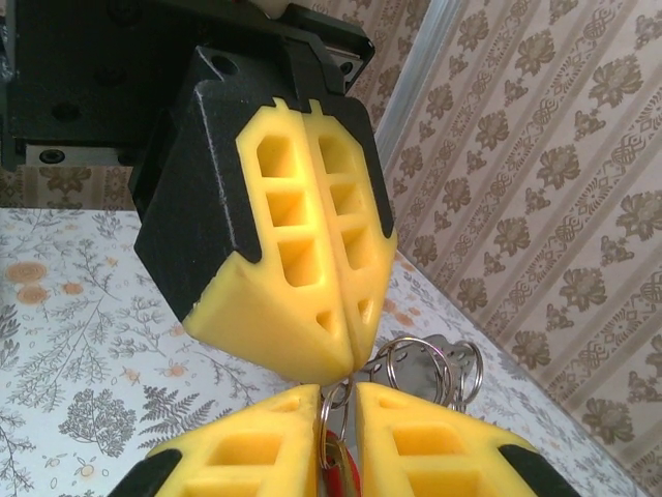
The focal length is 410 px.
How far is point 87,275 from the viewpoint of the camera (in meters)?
0.496

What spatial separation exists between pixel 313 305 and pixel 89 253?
0.546 m

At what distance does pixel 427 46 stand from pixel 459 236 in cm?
39.0

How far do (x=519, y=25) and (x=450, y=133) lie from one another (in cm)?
21.2

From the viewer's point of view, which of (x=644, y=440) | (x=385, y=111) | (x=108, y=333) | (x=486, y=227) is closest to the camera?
(x=108, y=333)

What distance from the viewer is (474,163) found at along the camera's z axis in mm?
766

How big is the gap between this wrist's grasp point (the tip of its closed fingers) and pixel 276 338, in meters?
0.022

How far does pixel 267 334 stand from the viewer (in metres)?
0.088

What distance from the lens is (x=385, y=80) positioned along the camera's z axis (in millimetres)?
837

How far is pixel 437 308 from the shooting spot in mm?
726

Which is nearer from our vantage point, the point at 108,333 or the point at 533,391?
the point at 108,333

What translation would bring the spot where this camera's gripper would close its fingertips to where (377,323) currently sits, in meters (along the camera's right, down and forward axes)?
(0.010, -0.017, 0.007)

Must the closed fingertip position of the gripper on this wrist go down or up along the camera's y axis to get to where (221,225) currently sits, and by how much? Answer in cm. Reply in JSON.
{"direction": "up", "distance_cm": 4.0}

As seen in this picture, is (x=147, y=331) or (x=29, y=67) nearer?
(x=29, y=67)

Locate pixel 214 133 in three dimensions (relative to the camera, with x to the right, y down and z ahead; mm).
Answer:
(-23, -22, 78)

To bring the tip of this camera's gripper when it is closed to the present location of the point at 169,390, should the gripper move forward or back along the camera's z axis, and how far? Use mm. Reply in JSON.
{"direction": "forward", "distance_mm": 317}

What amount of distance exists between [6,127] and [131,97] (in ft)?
0.093

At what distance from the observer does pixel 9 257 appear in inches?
18.80

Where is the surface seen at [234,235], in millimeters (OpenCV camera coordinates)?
(-19, -2, 77)

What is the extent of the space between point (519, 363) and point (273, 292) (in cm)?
73.0

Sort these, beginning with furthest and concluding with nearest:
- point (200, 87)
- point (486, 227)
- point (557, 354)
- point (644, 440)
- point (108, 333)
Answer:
point (486, 227), point (557, 354), point (644, 440), point (108, 333), point (200, 87)

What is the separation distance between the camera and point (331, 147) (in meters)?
0.103

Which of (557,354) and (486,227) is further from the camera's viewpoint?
(486,227)

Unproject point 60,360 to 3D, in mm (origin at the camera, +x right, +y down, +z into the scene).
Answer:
(-270, 111, 394)

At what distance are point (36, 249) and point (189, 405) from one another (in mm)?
295

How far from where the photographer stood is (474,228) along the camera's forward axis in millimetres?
769

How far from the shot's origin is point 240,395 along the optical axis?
436 mm
